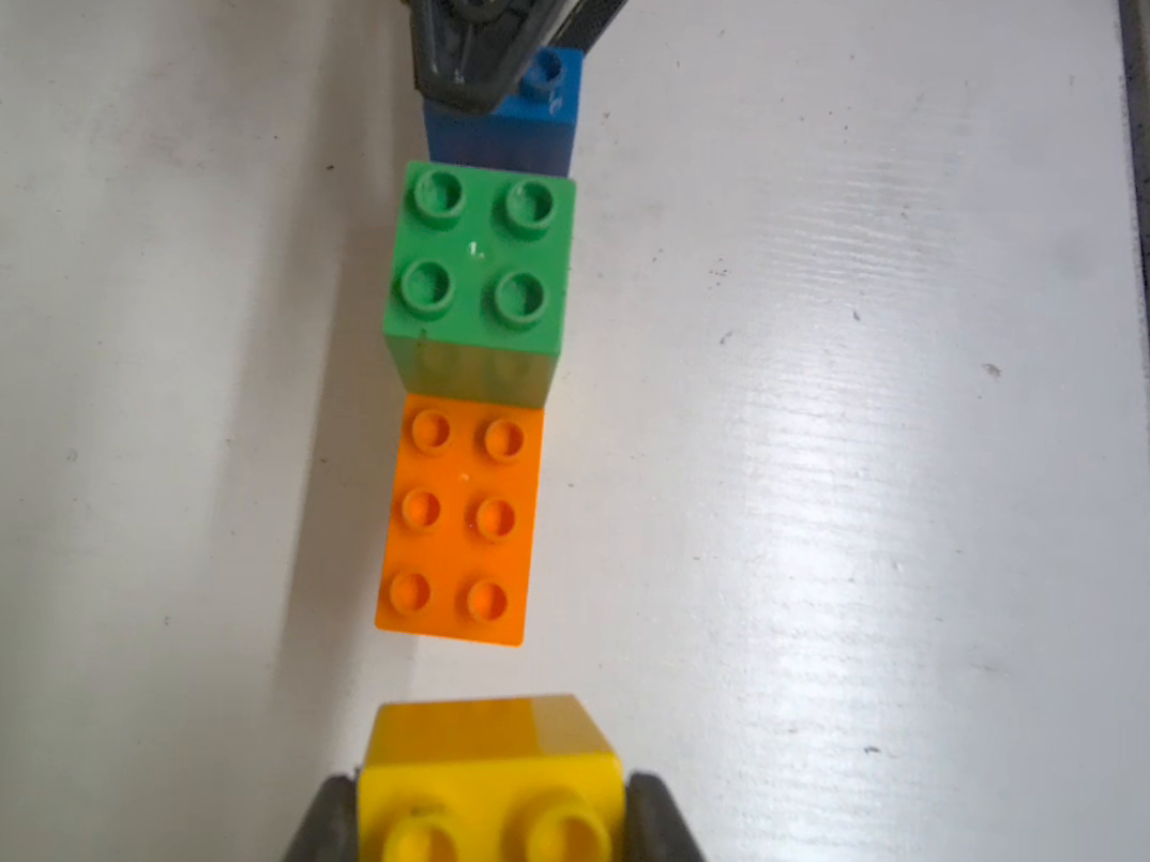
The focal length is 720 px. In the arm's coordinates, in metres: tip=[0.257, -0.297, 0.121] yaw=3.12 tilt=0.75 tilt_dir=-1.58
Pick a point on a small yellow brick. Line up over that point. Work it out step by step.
Small yellow brick: pixel (487, 843)
Going straight down, the gripper lands at: (495, 813)
Offset right in the picture: about -0.001 m
Offset up in the picture: about 0.000 m
Picture right, in the arm's axes = (cos(yaw), sin(yaw)) = (cos(3.12), sin(3.12)) = (-1.000, 0.022)
Picture up, in the arm's axes = (-sin(yaw), cos(yaw)) = (-0.022, -1.000)
Move = offset right * picture right + offset up * picture up = -0.001 * (-1.000, 0.022) + 0.000 * (-0.022, -1.000) = (0.001, 0.000) m
New position = tip + move = (0.257, -0.297) + (0.001, 0.000) = (0.258, -0.297) m
Distance to move = sqrt(0.001^2 + 0.000^2) = 0.001 m
Lined up already (within 0.02 m)? 0.001 < 0.02, so yes
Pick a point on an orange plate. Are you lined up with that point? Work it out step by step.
Orange plate: pixel (457, 519)
Going straight down, the gripper lands at: (495, 813)
Offset right in the picture: about -0.008 m
Offset up in the picture: about 0.043 m
Picture right, in the arm's axes = (cos(yaw), sin(yaw)) = (cos(3.12), sin(3.12)) = (-1.000, 0.022)
Picture up, in the arm's axes = (-sin(yaw), cos(yaw)) = (-0.022, -1.000)
Move = offset right * picture right + offset up * picture up = -0.008 * (-1.000, 0.022) + 0.043 * (-0.022, -1.000) = (0.007, -0.043) m
New position = tip + move = (0.257, -0.297) + (0.007, -0.043) = (0.264, -0.340) m
Distance to move = sqrt(0.007^2 + (-0.043)^2) = 0.044 m
Lined up (within 0.02 m)? 0.044 >= 0.02, so no
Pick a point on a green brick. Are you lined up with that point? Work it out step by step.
Green brick: pixel (479, 256)
Going straight down, the gripper lands at: (495, 813)
Offset right in the picture: about -0.003 m
Offset up in the picture: about 0.085 m
Picture right, in the arm's axes = (cos(yaw), sin(yaw)) = (cos(3.12), sin(3.12)) = (-1.000, 0.022)
Picture up, in the arm's axes = (-sin(yaw), cos(yaw)) = (-0.022, -1.000)
Move = offset right * picture right + offset up * picture up = -0.003 * (-1.000, 0.022) + 0.085 * (-0.022, -1.000) = (0.001, -0.085) m
New position = tip + move = (0.257, -0.297) + (0.001, -0.085) = (0.258, -0.382) m
Distance to move = sqrt(0.001^2 + (-0.085)^2) = 0.085 m
Lined up (within 0.02 m)? 0.085 >= 0.02, so no
